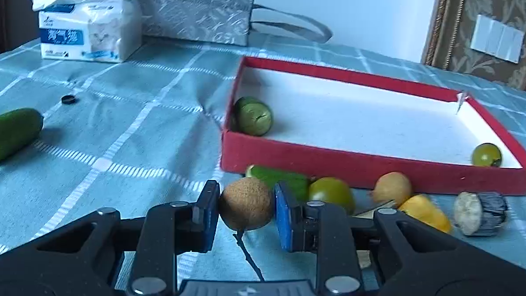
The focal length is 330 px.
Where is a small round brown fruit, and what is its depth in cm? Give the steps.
Pixel: (247, 204)
Edges: (240, 178), (253, 230)
Apparent size = √((253 − 240)² + (230 − 178)²) = 54 px
Real size ≈ 2.3 cm
Depth = focal length × real size / apparent size = 330 × 2.3 / 54 = 14.1 cm
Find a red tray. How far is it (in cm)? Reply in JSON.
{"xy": [374, 166], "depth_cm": 22.9}
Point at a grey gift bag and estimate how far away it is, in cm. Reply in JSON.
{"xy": [188, 5], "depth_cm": 51.1}
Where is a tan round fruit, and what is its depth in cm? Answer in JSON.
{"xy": [393, 189], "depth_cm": 21.0}
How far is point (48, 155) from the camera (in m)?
0.228
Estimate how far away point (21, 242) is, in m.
0.150
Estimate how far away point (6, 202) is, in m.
0.174
